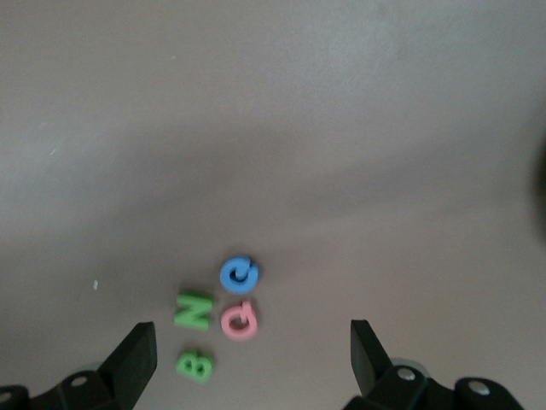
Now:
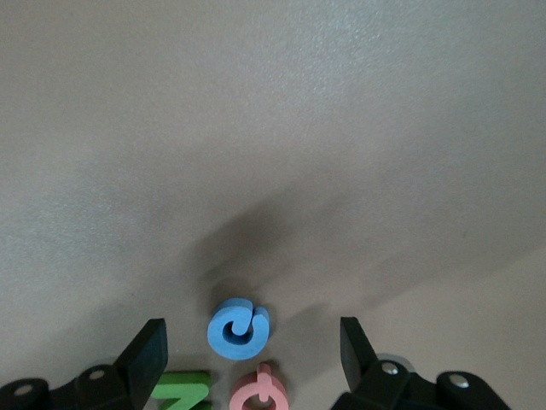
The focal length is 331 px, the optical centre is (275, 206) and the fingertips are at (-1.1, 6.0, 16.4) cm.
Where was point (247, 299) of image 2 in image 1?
[247, 257]
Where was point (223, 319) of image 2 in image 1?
[231, 265]
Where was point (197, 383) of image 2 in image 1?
[206, 298]
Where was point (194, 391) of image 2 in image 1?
[202, 303]
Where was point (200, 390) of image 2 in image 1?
[207, 304]
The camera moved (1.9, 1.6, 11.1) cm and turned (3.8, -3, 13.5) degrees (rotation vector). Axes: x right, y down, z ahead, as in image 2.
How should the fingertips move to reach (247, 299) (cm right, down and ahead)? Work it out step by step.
Match in image 1: (247, 257)
Lens distortion: small
With the camera's turn undone = (247, 257) rotated by (-3.8, 3, -13.5) degrees = (279, 283)
Disparity in x = 279 − 247 = 32 px
Pixels from centre = 279 − 275 = 4 px
Depth = (focal length × move right − pixels from centre × move ahead) ÷ disparity = (331 × 1.9 − 4 × 11.1) ÷ 32 = (628.9 − 44.4) ÷ 32 = 584.5 ÷ 32 = 18.3 cm
Right of the camera = (x − centre x) × depth ÷ focal length = (247 − 275) × 18.3 ÷ 331 = -1.5 cm
Down from the camera = (y − centre y) × depth ÷ focal length = (299 − 206) × 18.3 ÷ 331 = 5.1 cm
Offset = (right, down, depth) − fingertips = (-1.5, 5.1, 18.3) − (-1.1, 6.0, 16.4) = (-0.4, -0.9, 1.9) cm
If I closed now, would that point be between the fingertips? no
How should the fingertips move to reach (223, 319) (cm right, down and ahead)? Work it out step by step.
Match in image 1: (231, 265)
Lens distortion: small
With the camera's turn undone = (231, 265) rotated by (-3.8, 3, -13.5) degrees = (266, 294)
Disparity in x = 266 − 223 = 43 px
Pixels from centre = 266 − 275 = -9 px
Depth = (focal length × move right − pixels from centre × move ahead) ÷ disparity = (331 × 1.9 − (-9) × 11.1) ÷ 43 = (628.9 − (-99.9)) ÷ 43 = 728.8 ÷ 43 = 16.9 cm
Right of the camera = (x − centre x) × depth ÷ focal length = (223 − 275) × 16.9 ÷ 331 = -2.7 cm
Down from the camera = (y − centre y) × depth ÷ focal length = (319 − 206) × 16.9 ÷ 331 = 5.8 cm
Offset = (right, down, depth) − fingertips = (-2.7, 5.8, 16.9) − (-1.1, 6.0, 16.4) = (-1.6, -0.2, 0.5) cm
If I closed now, would that point be between the fingertips? maybe
